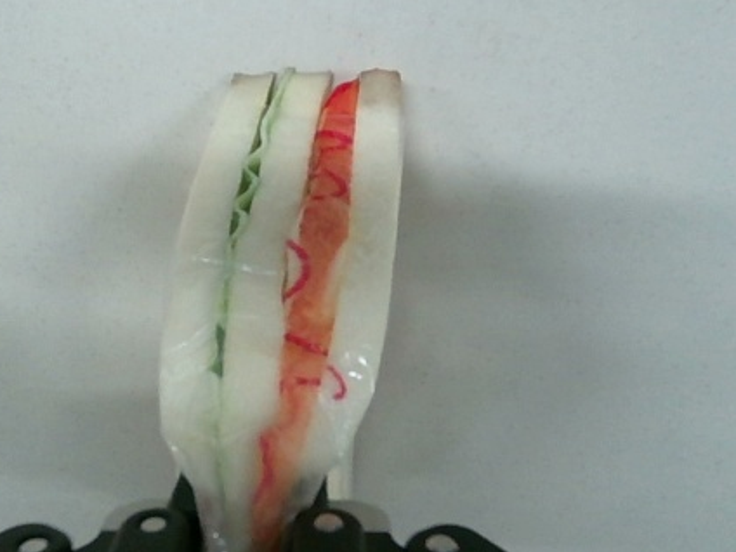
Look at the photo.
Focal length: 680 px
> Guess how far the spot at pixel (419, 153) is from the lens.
19.2cm
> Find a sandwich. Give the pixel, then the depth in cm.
(282, 334), 12.7cm
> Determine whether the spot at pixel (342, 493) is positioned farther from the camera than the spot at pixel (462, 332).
no
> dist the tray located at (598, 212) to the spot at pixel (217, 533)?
I'd need a view that shows the tray, and this one doesn't.
